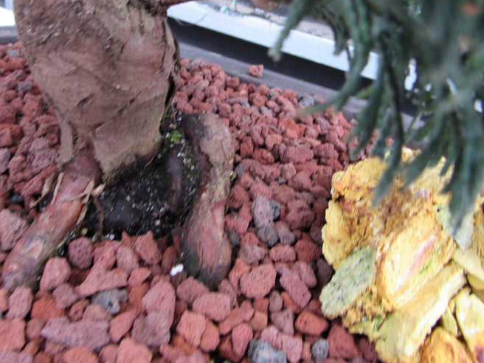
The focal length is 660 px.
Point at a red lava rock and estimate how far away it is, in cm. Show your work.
Pixel: (77, 333)
Edges: (41, 329), (109, 336)
Apparent size = sqrt((109 - 41)^2 + (336 - 329)^2) = 68 px
Real size: about 2.0 cm
Distance from the camera = focal length * real size / apparent size = 660 * 2.0 / 68 = 19.4 cm
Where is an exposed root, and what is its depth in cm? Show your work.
Pixel: (209, 201)
Edges: (206, 284), (212, 114)
Apparent size = sqrt((212 - 206)^2 + (284 - 114)^2) = 170 px
Real size: about 5.9 cm
Distance from the camera = focal length * real size / apparent size = 660 * 5.9 / 170 = 22.9 cm
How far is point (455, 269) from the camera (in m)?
0.208
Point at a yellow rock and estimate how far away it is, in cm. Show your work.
Pixel: (387, 232)
Edges: (372, 158), (400, 306)
Apparent size = sqrt((400 - 372)^2 + (306 - 158)^2) = 151 px
Real size: about 4.8 cm
Distance from the camera = focal length * real size / apparent size = 660 * 4.8 / 151 = 21.0 cm
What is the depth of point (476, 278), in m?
0.208
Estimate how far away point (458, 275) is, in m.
0.208
